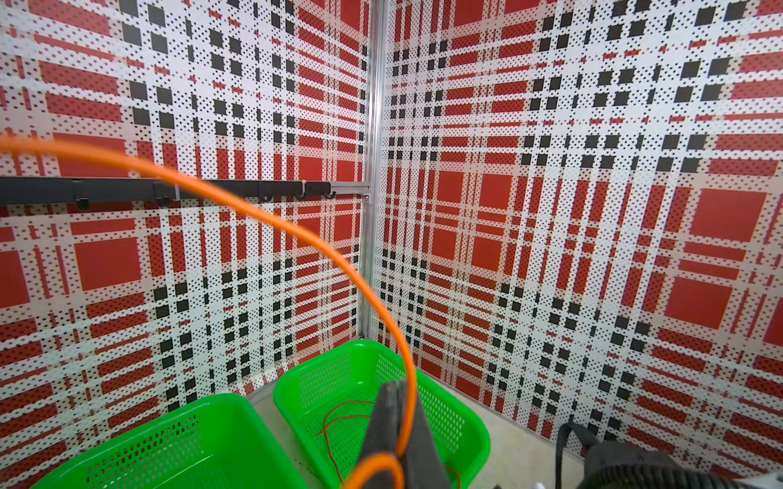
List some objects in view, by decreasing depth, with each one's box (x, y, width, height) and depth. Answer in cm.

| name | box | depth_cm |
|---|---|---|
| green plastic basket | [274, 340, 216, 148] | 59.5 |
| green plastic basket | [34, 394, 273, 95] | 49.6 |

